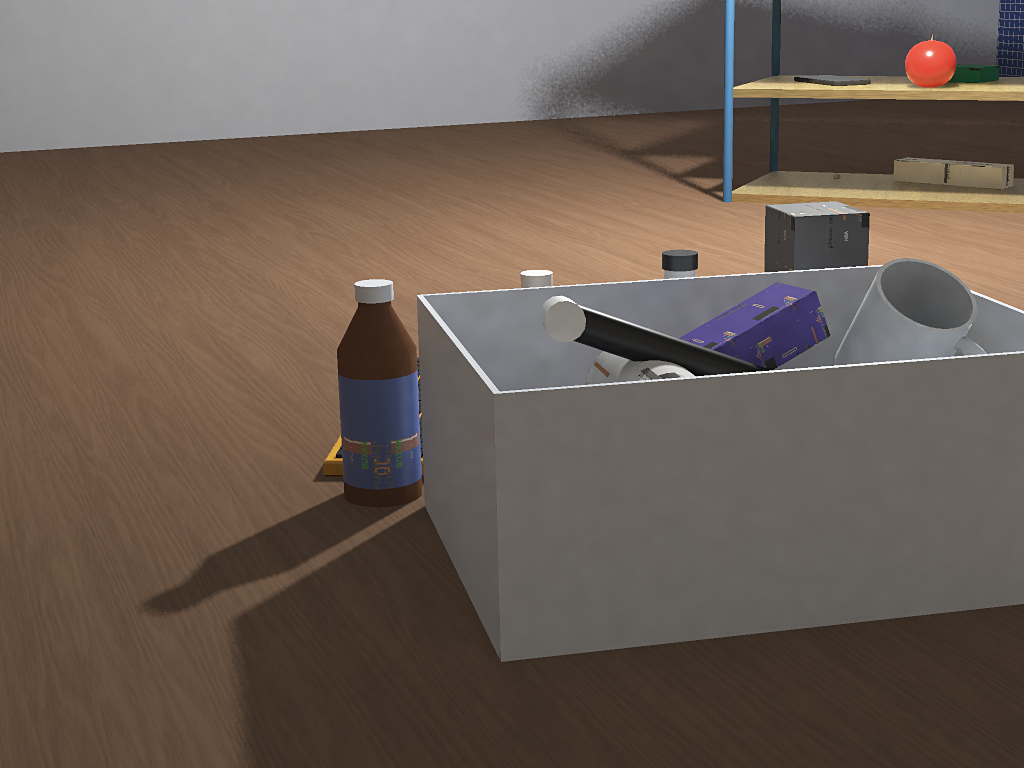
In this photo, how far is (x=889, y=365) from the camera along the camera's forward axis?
98.0cm

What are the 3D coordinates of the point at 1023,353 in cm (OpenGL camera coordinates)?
(32.0, 1.9, -99.7)

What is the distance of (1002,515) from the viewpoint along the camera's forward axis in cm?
102.3

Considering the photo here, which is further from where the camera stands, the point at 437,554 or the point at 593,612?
the point at 437,554

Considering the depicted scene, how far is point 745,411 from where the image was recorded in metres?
0.97

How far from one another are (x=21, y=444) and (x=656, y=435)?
72.4 cm

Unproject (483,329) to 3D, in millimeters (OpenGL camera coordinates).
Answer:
(-22, 42, -1229)

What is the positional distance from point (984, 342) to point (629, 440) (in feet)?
1.15

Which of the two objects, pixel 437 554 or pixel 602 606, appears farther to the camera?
pixel 437 554

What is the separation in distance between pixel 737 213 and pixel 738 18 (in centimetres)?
196.6

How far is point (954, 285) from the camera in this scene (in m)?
1.07

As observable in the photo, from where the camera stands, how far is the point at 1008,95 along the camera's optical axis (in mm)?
2560

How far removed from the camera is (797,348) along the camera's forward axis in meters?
1.12

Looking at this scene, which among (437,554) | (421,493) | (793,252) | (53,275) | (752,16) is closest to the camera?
(437,554)

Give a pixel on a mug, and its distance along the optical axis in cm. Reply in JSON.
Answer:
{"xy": [920, 303], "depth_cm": 109.7}

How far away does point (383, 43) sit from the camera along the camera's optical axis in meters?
4.11

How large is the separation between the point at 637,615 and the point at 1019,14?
4.15 meters

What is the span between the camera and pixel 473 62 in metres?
4.21
